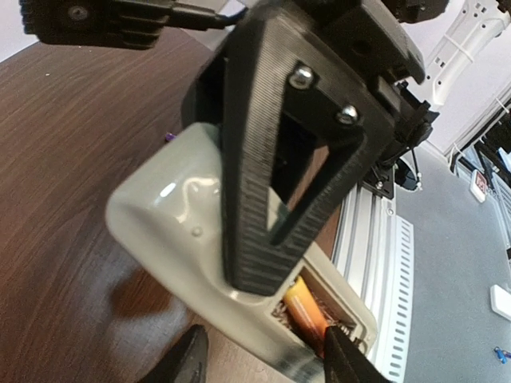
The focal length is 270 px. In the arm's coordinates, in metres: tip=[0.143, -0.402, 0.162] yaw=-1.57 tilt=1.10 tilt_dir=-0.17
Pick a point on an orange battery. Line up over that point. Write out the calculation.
Orange battery: pixel (304, 310)
Where the gripper would land: (265, 338)
Offset right in the picture ≈ 0.009 m
Offset up in the picture ≈ 0.008 m
Picture right, in the arm's axes = (cos(yaw), sin(yaw)) = (cos(-1.57), sin(-1.57)) = (0.001, -1.000)
Picture up, in the arm's axes = (-sin(yaw), cos(yaw)) = (1.000, 0.001)
Move = offset right * picture right + offset up * picture up = 0.009 * (0.001, -1.000) + 0.008 * (1.000, 0.001) = (0.008, -0.009) m
New position = tip + move = (0.143, -0.402) + (0.008, -0.009) = (0.151, -0.411) m
Distance to move = sqrt(0.008^2 + (-0.009)^2) = 0.012 m
Already lined up (within 0.02 m)? 0.012 < 0.02, so yes
